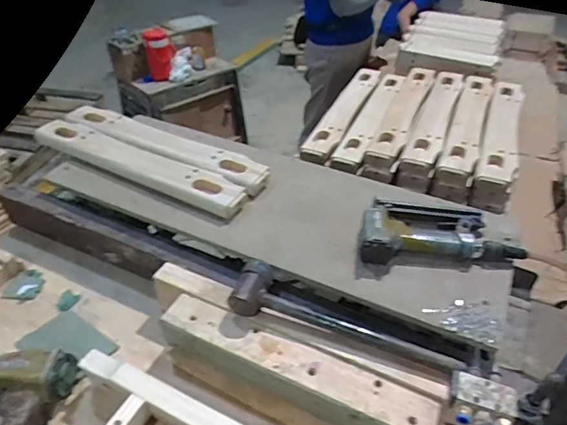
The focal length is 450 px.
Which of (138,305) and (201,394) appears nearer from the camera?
(201,394)

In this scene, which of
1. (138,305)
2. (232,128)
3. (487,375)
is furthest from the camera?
(232,128)

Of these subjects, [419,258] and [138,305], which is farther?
[138,305]

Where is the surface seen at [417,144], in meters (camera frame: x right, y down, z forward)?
(0.279, -0.142, 0.947)

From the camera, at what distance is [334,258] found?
2.253 feet

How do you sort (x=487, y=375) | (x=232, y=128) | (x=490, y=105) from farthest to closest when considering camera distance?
1. (x=232, y=128)
2. (x=490, y=105)
3. (x=487, y=375)

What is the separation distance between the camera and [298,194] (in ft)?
2.768

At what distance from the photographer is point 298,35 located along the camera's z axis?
2.580m

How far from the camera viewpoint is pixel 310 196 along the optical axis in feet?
2.759

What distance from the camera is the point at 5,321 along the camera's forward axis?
77.2cm

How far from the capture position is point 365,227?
2.348 feet

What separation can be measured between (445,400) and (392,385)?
0.065 meters

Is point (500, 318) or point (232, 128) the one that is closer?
point (500, 318)

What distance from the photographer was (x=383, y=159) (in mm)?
926

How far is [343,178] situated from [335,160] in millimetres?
156

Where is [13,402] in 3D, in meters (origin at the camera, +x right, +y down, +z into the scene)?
(-0.362, 0.256, 0.611)

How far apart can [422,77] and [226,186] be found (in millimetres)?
811

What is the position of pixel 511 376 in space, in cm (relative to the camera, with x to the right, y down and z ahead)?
(28.7, 20.6, 57.4)

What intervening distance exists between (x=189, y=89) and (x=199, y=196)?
173.1 centimetres

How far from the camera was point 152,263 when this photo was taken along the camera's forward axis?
31.02 inches

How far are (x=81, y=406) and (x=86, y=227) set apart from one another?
0.321 meters

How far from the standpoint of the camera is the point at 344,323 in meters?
0.631

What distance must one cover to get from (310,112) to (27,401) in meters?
2.030
